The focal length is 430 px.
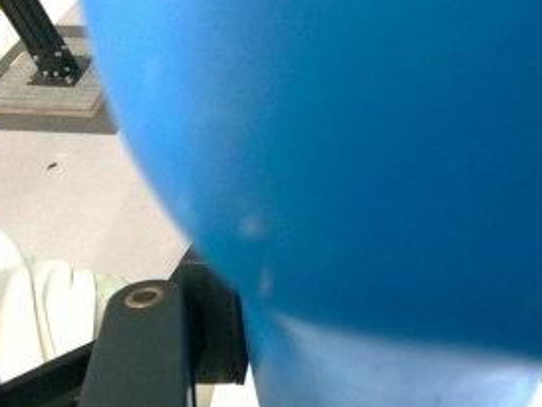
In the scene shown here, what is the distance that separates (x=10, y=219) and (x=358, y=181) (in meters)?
1.205

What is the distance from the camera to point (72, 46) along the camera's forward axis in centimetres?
145.4

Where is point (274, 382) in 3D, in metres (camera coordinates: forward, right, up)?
(0.085, 0.001, -0.035)

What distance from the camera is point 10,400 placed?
75 millimetres

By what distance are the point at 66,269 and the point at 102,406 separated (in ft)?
1.295

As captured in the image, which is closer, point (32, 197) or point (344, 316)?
point (344, 316)

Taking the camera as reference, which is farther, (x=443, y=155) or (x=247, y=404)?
(x=247, y=404)

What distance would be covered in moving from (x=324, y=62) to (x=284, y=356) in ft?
0.171

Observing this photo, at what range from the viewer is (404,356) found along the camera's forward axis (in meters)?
0.062

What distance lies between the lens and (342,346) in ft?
0.215

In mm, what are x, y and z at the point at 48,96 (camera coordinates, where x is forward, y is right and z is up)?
(1322, -631, 309)

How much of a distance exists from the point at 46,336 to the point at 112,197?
2.546ft

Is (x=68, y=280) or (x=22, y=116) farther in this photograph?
(x=22, y=116)

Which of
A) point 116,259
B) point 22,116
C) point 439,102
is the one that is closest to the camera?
point 439,102

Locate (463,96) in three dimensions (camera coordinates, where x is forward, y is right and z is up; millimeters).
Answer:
(43, 20, 11)

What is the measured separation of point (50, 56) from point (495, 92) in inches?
60.02

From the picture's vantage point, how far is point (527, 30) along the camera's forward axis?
40mm

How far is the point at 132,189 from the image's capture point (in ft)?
3.636

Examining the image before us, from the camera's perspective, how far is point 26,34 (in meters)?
1.296

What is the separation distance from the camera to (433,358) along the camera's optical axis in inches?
2.40

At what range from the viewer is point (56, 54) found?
1349 mm

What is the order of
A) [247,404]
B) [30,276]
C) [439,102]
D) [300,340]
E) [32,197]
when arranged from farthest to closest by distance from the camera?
[32,197]
[30,276]
[247,404]
[300,340]
[439,102]
